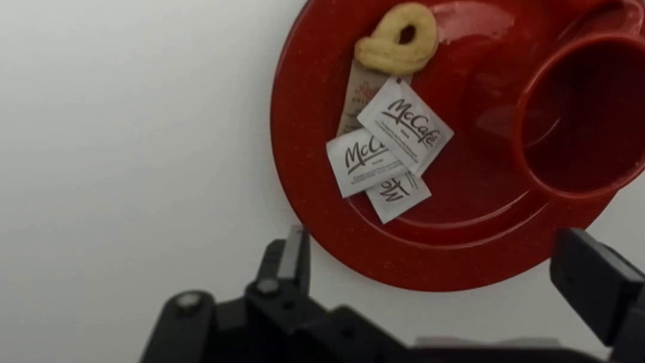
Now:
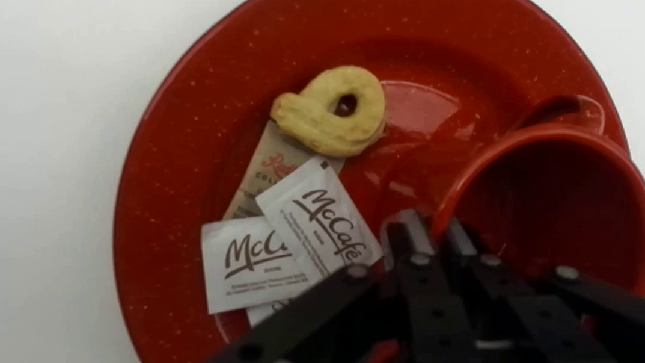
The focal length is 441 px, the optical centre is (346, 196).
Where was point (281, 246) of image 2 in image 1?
[380, 145]
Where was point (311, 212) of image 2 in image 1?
[396, 117]
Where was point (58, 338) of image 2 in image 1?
[256, 228]
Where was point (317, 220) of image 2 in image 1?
[401, 121]
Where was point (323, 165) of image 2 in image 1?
[398, 81]
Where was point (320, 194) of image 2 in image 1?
[400, 103]
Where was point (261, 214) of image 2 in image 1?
[362, 126]
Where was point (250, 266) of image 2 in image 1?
[362, 163]
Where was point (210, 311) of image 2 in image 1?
[343, 196]
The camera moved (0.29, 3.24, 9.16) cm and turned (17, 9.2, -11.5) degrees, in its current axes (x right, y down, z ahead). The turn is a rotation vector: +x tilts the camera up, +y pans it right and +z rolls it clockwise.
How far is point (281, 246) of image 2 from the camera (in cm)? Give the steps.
Same point in image 1: (380, 145)
Lens distortion: small
With the camera's turn undone = (380, 145) rotated by (-17, -9.2, 11.5) degrees = (305, 277)
Shift in y = 277 - 246 = 31 px
Pixels from centre = 277 - 196 = 81 px
Depth = (focal length * move down - pixels from centre * move ahead) / shift = (441 * 3.24 - 81 * 9.16) / 31 = (1428.84 - 741.96) / 31 = 686.88 / 31 = 22.2 cm
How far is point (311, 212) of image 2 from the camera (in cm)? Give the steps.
Same point in image 1: (396, 117)
Lens distortion: small
With the camera's turn undone = (396, 117) rotated by (-17, -9.2, 11.5) degrees = (326, 253)
Shift in y = 253 - 212 = 41 px
Pixels from centre = 253 - 196 = 57 px
Depth = (focal length * move down - pixels from centre * move ahead) / shift = (441 * 3.24 - 57 * 9.16) / 41 = (1428.84 - 522.12) / 41 = 906.72 / 41 = 22.1 cm
